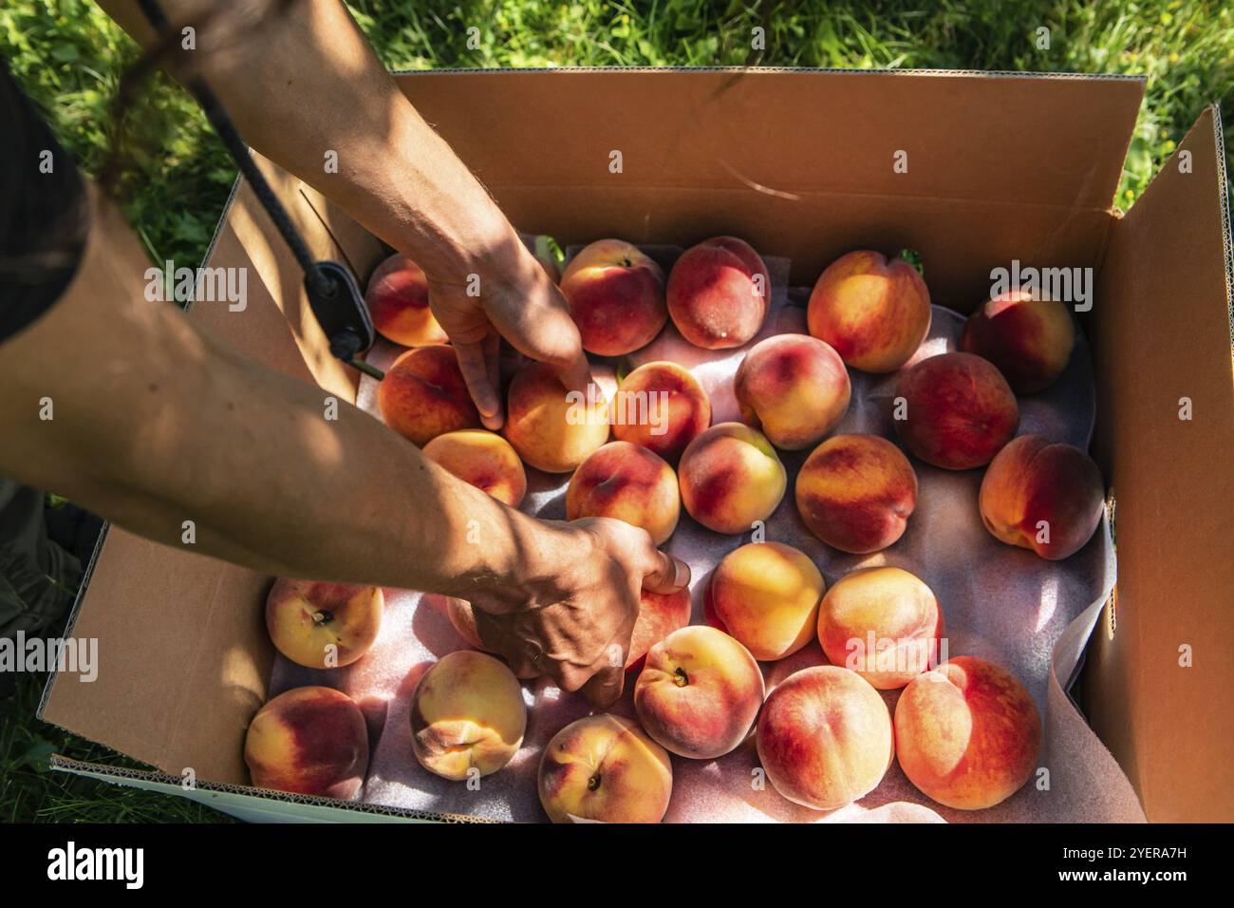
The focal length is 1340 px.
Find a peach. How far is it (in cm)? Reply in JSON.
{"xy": [967, 732], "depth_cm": 73.1}
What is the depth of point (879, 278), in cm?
86.0
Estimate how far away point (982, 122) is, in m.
0.809
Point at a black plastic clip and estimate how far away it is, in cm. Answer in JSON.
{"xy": [342, 314], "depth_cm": 60.2}
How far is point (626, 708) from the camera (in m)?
0.794
